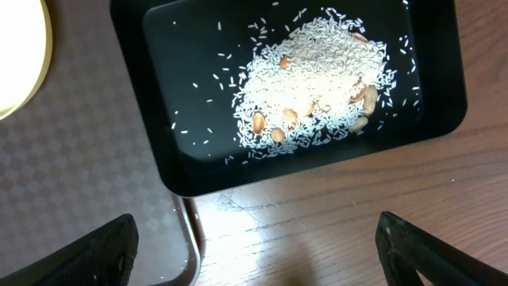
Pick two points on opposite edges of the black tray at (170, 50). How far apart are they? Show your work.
Real span ~ 28.3 cm
Edges: (136, 98), (466, 98)
Span in pixels = 466 - 136 = 330 px
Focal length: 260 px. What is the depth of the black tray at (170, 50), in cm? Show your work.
Depth = focal length * real span / span in pixels = 260 * 28.3 / 330 = 22.3 cm
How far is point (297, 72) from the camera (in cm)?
24.6
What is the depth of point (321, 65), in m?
0.245
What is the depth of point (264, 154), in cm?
26.1
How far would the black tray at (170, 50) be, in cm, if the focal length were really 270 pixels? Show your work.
Depth = focal length * real span / span in pixels = 270 * 28.3 / 330 = 23.2 cm
